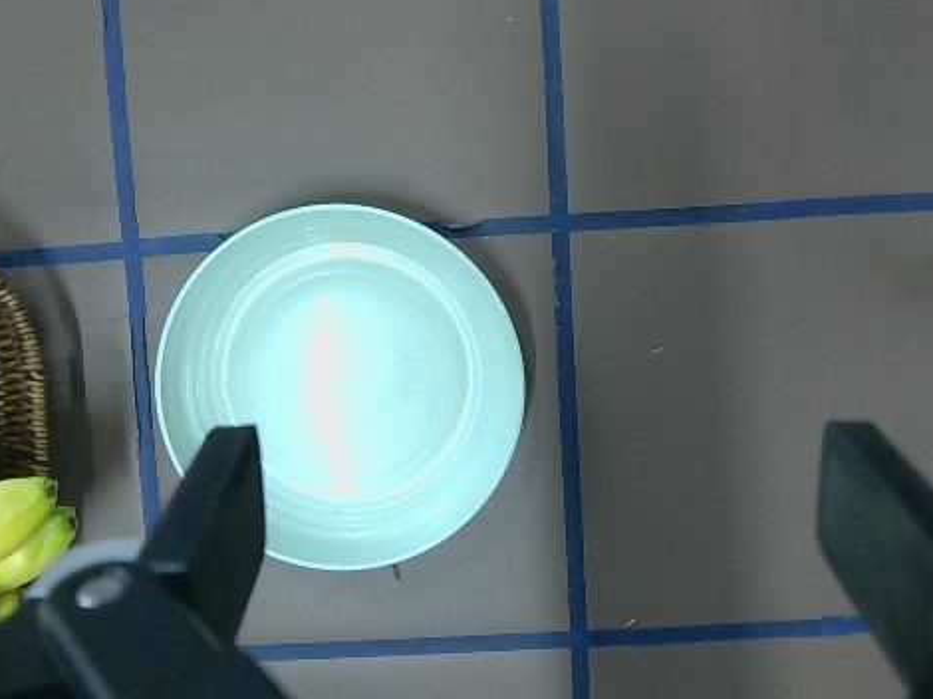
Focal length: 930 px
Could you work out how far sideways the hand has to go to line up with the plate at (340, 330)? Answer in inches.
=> left 3.6
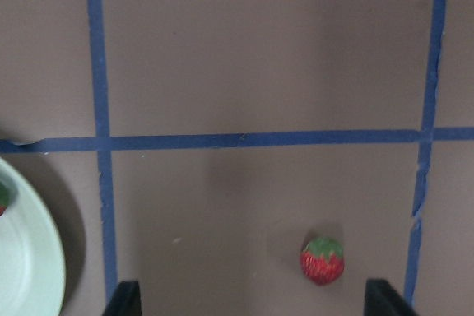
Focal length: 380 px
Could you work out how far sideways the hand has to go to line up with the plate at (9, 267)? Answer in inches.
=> left 6.7
